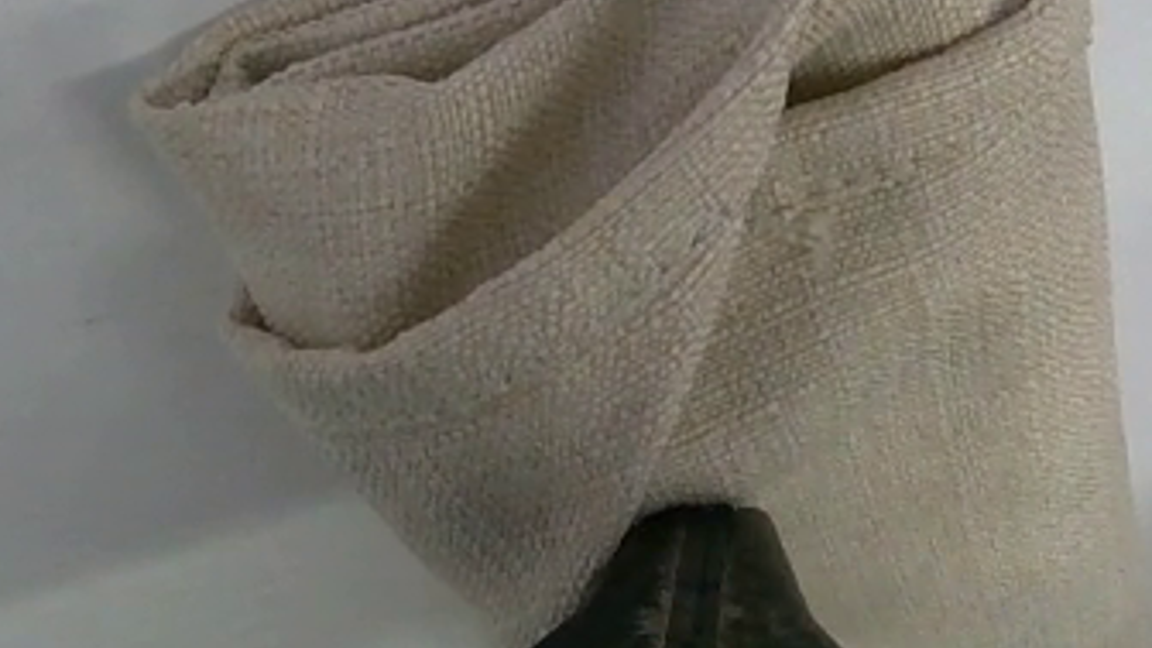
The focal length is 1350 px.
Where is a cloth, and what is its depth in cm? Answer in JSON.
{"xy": [666, 180], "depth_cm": 10.7}
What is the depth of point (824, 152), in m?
0.120
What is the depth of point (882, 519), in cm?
15.6
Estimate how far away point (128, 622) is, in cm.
14.4
